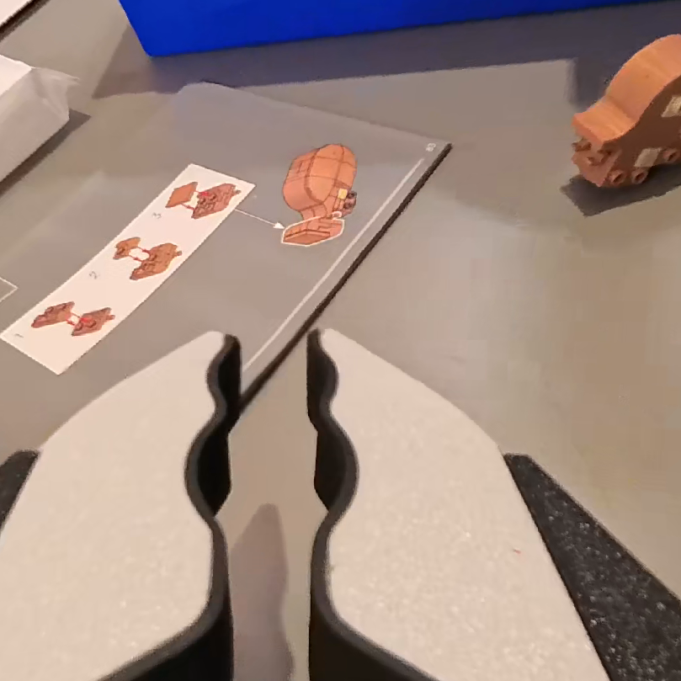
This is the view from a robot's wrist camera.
Operator: From this vantage point, how far off is point x=667, y=14? In centimeters, please. Return JSON.
Robot: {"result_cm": 28.2}
Operator: please estimate depth for point x=529, y=315
In centimeters, please. Return JSON.
Robot: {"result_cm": 20.7}
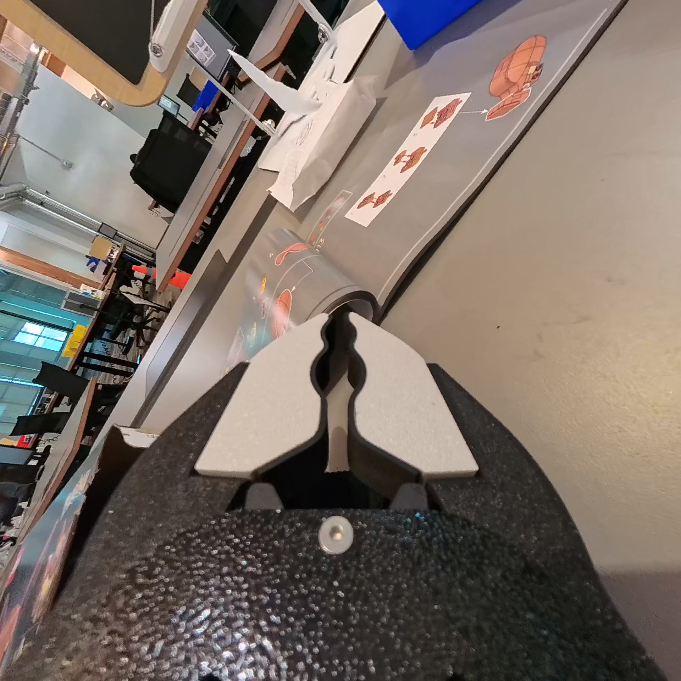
Operator: From this vantage point, how far off is point x=414, y=464? In centimeters, please. Return JSON.
Robot: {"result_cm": 6.4}
Operator: please estimate depth for point x=639, y=1
In centimeters, please. Return JSON.
Robot: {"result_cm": 12.8}
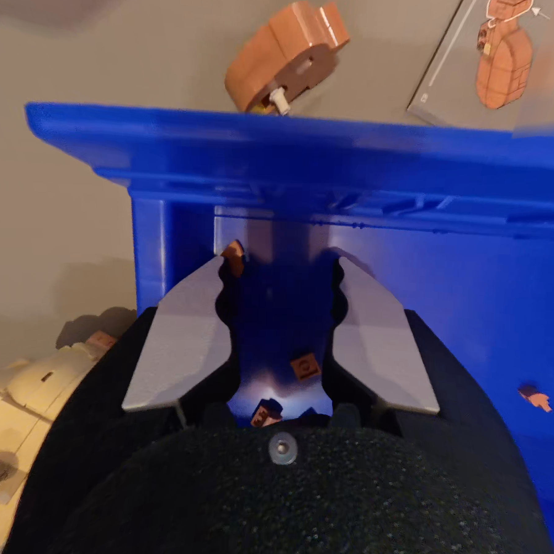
Operator: From this vantage point, how far off is point x=51, y=351? In centimeters, please. Return JSON.
Robot: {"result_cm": 17.2}
Operator: please estimate depth for point x=375, y=27
In centimeters, please. Return JSON.
Robot: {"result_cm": 12.4}
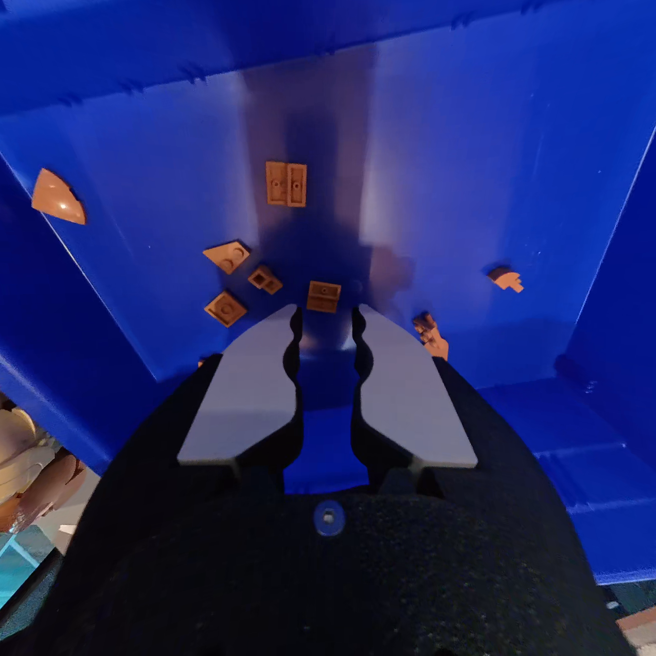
Operator: From this vantage point, how far off is point x=66, y=178? In centimeters, please. Return JSON.
Robot: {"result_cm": 11.4}
Operator: please estimate depth for point x=446, y=239
In centimeters, please. Return JSON.
Robot: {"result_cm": 13.5}
